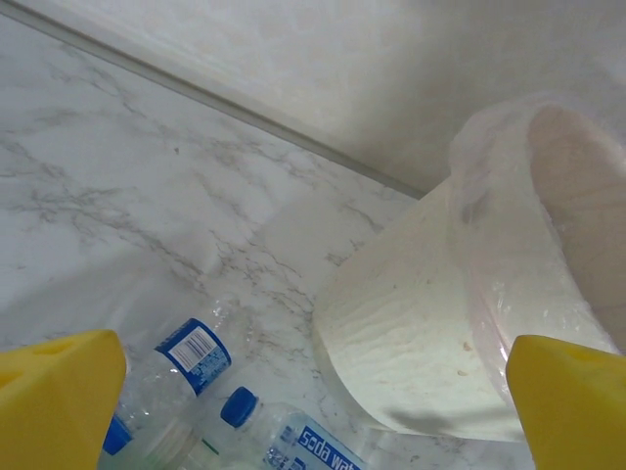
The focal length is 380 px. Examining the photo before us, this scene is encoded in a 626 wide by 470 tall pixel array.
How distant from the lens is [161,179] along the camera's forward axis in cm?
43.9

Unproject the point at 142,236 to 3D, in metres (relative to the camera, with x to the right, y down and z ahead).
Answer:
(-0.178, 0.003, 0.400)

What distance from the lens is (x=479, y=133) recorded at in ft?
0.94

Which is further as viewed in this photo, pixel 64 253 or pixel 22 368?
pixel 64 253

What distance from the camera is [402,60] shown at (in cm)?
47.9

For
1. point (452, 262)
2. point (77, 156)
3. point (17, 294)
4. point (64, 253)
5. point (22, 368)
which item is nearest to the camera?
point (22, 368)

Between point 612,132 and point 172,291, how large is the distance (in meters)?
0.45

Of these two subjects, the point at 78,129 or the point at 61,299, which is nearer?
the point at 61,299

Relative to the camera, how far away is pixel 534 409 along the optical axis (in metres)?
0.08

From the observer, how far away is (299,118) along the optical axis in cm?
57.9

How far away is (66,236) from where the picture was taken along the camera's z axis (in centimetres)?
36.4

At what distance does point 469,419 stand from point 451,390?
0.110ft

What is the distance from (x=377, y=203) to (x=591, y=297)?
1.002 feet

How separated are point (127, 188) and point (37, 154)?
8.9 centimetres

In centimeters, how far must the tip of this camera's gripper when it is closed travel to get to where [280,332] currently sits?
34.7

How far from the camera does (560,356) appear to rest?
3.03 inches

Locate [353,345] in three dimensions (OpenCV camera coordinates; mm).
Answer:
(41, 108, 370)

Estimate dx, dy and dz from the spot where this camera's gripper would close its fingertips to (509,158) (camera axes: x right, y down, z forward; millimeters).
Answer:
(123, -77, 144)

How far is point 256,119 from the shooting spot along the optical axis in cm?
55.7

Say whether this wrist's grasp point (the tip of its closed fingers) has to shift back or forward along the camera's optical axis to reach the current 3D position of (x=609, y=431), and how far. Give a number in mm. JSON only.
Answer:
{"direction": "back", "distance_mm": 32}

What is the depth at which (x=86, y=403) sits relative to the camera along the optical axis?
0.08 metres

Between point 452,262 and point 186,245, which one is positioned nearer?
point 452,262

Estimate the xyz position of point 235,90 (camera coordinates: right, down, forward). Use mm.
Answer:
(-108, -202, 541)

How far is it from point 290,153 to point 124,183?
23.4 cm

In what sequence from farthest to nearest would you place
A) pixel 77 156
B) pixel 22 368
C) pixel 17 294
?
pixel 77 156, pixel 17 294, pixel 22 368

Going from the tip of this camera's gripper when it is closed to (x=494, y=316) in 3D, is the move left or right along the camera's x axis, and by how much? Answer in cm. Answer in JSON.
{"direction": "right", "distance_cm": 11.0}

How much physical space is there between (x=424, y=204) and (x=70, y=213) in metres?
0.34
